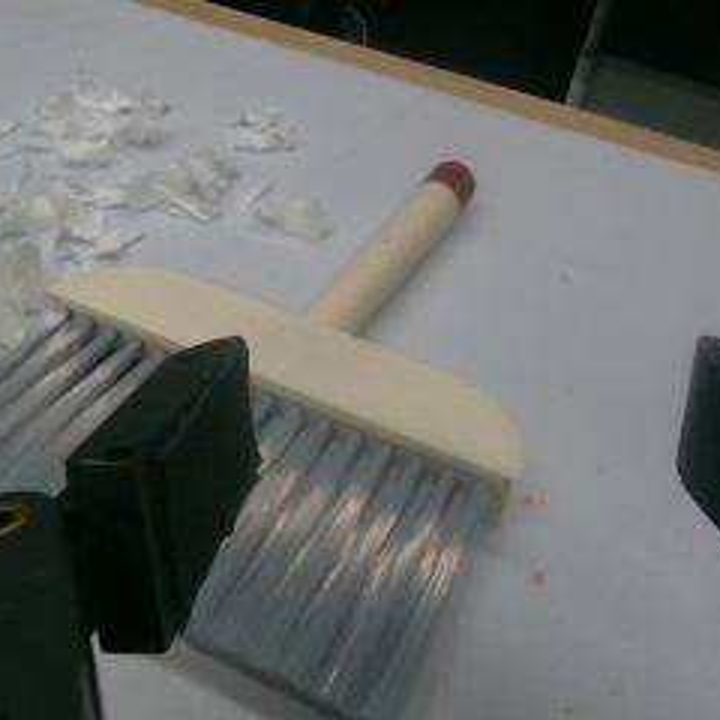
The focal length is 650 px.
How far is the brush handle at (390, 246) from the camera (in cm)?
25.2
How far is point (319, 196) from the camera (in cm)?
31.7
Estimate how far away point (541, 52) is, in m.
1.63
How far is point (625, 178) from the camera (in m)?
0.38
